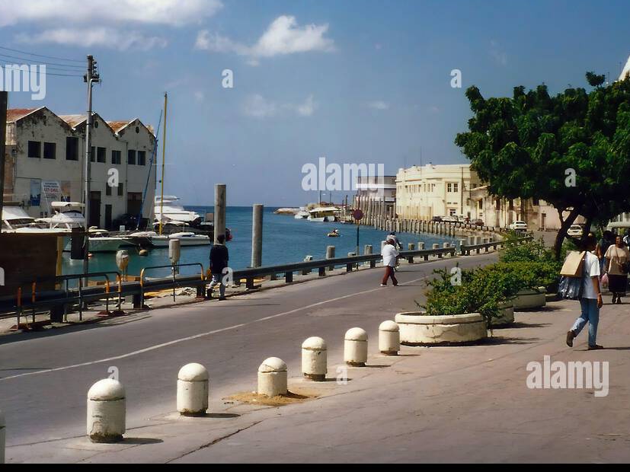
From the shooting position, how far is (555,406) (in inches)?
393

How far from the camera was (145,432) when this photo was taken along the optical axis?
30.2ft

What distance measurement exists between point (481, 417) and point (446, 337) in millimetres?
6056

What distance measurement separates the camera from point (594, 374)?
479 inches

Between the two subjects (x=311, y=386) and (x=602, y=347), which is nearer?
(x=311, y=386)

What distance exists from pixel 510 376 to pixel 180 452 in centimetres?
563

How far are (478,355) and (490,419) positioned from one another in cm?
503

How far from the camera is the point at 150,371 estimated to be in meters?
13.7

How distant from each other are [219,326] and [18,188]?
49.9 metres

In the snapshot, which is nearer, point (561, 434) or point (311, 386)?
point (561, 434)

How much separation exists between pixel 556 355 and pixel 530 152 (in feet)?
48.9

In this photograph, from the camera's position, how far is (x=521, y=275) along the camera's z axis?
2040 centimetres

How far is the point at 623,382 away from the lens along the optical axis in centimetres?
1148

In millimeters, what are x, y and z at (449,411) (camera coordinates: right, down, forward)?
(1516, 1972, 9892)

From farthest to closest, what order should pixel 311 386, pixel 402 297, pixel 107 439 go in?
pixel 402 297 → pixel 311 386 → pixel 107 439

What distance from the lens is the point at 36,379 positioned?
508 inches

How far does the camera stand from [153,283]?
78.5 feet

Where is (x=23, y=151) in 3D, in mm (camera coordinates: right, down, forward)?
(-20381, -5910, 62204)

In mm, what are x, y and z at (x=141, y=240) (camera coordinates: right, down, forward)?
(-14990, 351, 76546)

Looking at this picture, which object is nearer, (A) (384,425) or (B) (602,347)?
(A) (384,425)

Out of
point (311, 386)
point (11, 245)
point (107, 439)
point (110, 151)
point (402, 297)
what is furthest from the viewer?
point (110, 151)

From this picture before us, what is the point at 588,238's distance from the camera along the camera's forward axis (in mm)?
14293

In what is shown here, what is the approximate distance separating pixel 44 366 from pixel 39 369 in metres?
0.31
